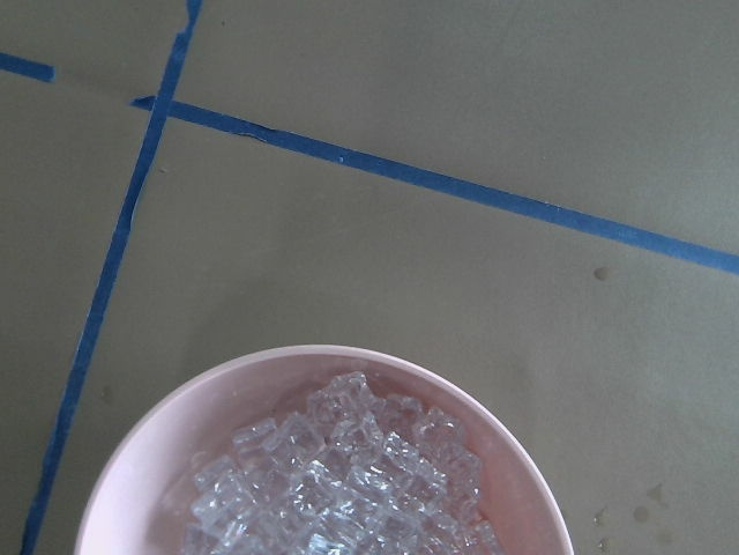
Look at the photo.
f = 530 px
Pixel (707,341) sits 0.299 m from the camera.
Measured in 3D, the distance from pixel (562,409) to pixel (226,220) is 0.223 m.
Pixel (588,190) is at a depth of 0.306 m.
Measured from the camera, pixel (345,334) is 0.311 m away.
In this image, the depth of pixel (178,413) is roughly 0.231 m.
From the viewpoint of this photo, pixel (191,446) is 0.266 m away.
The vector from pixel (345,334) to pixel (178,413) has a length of 0.108 m.
